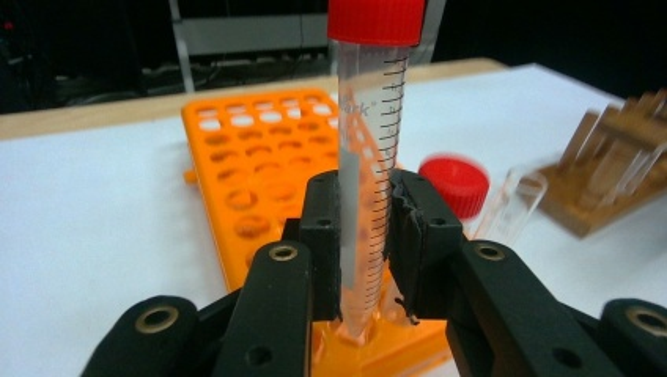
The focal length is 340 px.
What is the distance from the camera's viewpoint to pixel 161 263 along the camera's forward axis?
211 mm

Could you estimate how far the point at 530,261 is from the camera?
23.8 cm

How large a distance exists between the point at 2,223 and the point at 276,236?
197 mm

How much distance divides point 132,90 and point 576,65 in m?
1.681

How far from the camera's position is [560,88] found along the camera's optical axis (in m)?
0.511

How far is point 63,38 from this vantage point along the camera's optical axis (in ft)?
4.833

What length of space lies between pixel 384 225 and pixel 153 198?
0.222 metres

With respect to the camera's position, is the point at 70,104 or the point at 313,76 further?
the point at 313,76

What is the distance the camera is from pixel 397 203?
3.45 inches

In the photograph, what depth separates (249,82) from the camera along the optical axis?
1929 mm

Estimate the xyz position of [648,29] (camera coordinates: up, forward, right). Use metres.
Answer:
(0.405, 0.861, 0.797)

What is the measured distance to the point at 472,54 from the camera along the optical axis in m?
1.381

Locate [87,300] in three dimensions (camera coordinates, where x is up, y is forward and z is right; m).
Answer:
(-0.062, 0.188, -0.137)

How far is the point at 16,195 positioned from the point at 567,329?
329 mm

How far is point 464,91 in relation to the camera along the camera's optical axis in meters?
0.469

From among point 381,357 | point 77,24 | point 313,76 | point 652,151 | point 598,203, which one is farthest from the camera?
point 313,76

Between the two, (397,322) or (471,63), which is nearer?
(397,322)

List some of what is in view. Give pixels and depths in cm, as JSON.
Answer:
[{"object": "red-capped tube", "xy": [368, 150], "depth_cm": 7.6}]
